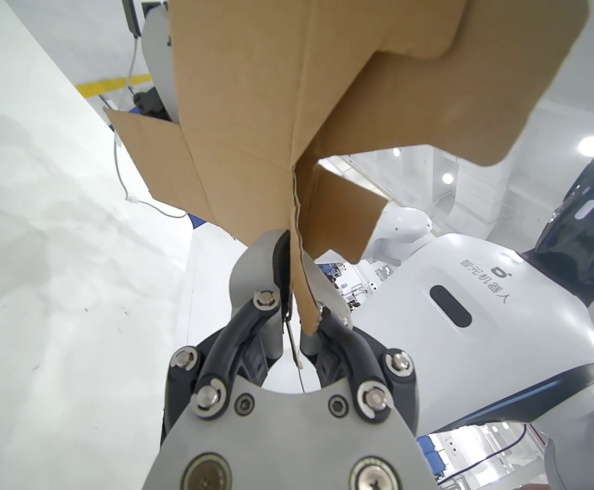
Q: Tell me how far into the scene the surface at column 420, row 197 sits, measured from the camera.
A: around 543.8 cm
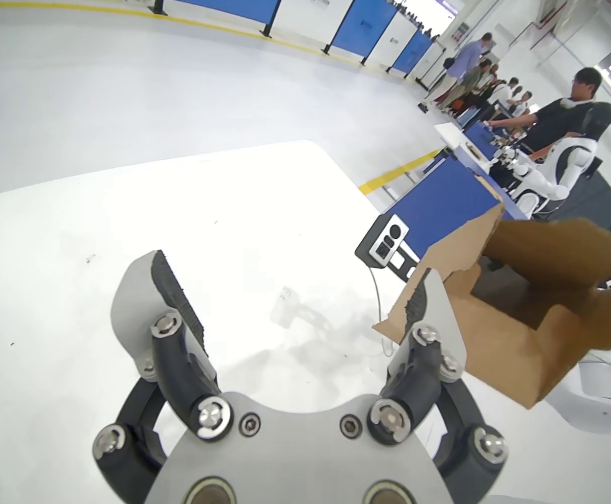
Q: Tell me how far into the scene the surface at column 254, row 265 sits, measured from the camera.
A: around 38.6 cm
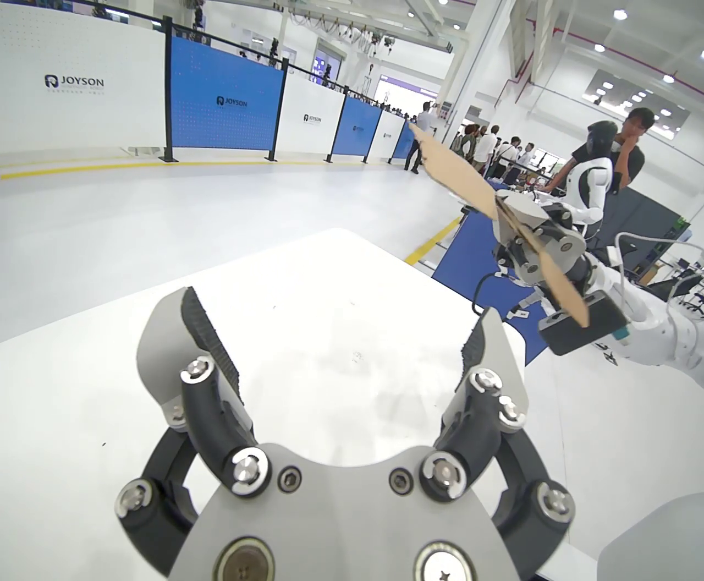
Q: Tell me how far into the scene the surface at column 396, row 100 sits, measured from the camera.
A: around 593.4 cm
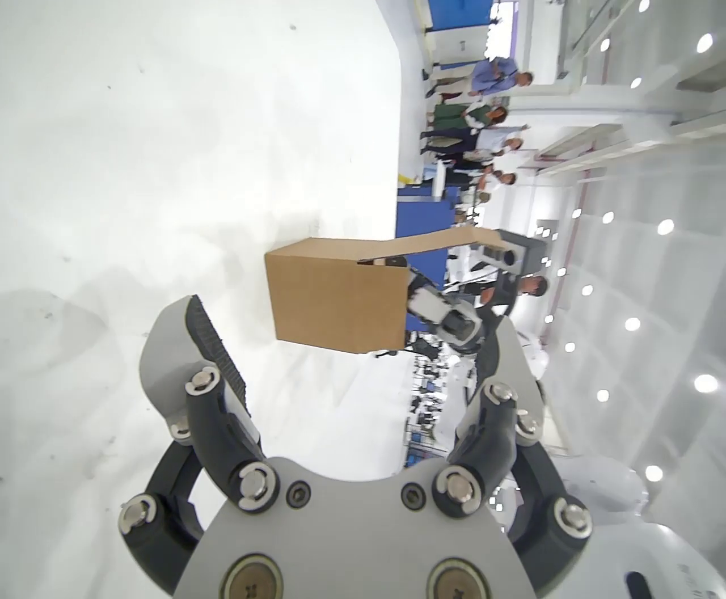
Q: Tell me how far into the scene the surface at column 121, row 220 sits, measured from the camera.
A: around 11.9 cm
